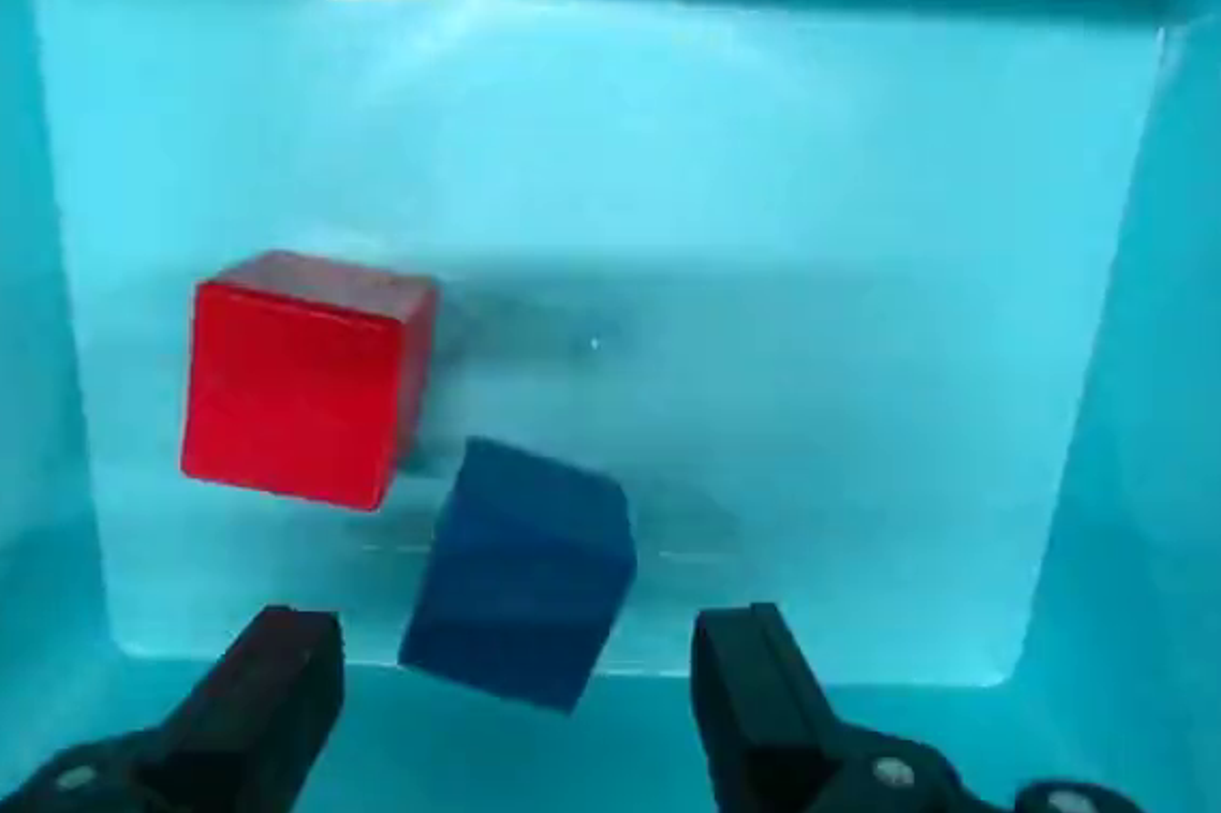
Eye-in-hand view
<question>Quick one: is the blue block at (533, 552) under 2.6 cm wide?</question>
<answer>no</answer>
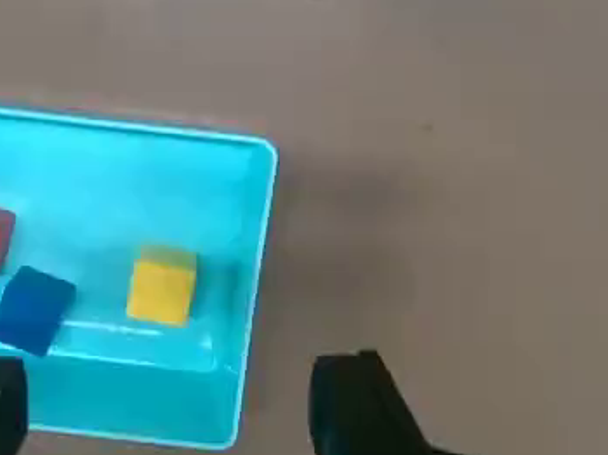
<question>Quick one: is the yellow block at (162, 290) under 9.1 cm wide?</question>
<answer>yes</answer>
